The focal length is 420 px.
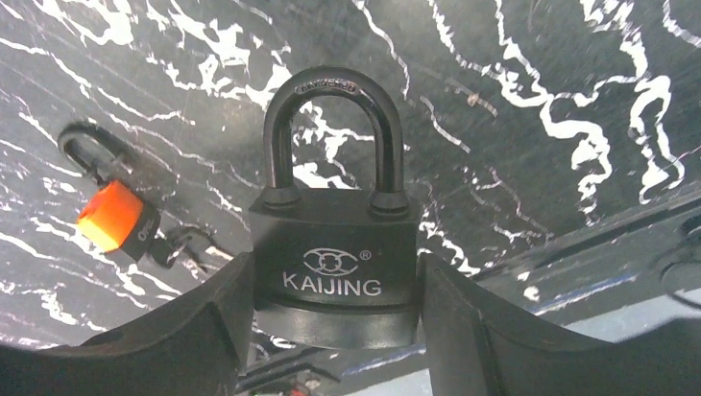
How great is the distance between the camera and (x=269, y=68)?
223 millimetres

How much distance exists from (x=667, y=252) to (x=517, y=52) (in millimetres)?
258

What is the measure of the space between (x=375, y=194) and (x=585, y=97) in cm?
17.5

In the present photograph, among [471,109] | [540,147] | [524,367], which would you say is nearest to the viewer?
[524,367]

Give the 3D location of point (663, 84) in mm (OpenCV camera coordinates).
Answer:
(175, -64, 234)

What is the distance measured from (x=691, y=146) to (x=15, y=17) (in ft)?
1.283

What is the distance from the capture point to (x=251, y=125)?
249 mm

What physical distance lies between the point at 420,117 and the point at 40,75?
0.210 meters

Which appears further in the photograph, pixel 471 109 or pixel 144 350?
pixel 471 109

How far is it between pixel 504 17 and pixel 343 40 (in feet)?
0.263

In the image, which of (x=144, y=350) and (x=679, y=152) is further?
(x=679, y=152)

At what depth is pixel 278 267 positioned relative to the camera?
0.435 ft

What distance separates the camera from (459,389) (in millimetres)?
92

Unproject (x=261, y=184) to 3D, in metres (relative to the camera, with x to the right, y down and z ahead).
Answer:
(-0.061, -0.009, 0.284)

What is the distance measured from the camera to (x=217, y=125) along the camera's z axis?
24.9cm

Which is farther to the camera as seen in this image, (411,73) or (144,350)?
(411,73)

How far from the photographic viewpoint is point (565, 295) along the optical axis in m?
0.401

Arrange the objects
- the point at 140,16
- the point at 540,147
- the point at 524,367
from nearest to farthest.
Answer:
1. the point at 524,367
2. the point at 140,16
3. the point at 540,147

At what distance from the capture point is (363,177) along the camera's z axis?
0.926ft

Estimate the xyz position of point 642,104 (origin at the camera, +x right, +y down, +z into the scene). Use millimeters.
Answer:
(171, -55, 244)

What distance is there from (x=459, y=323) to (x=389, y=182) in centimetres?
5.1

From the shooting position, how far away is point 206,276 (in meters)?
0.365

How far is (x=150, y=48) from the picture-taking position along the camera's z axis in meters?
0.213
